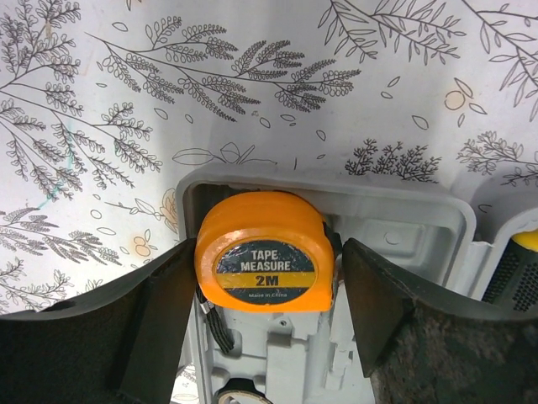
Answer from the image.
Operator: How close are the fingertips to the tape measure at (x=264, y=256), distance-wise in inches? Answer in JSON.
Robot: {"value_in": 0.8}
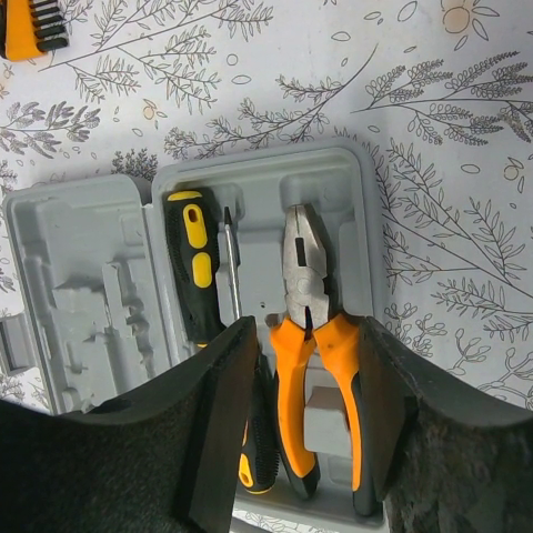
Operator: How close are the fingertips to the pliers, distance-wise in inches? Answer in JSON.
Robot: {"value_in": 2.5}
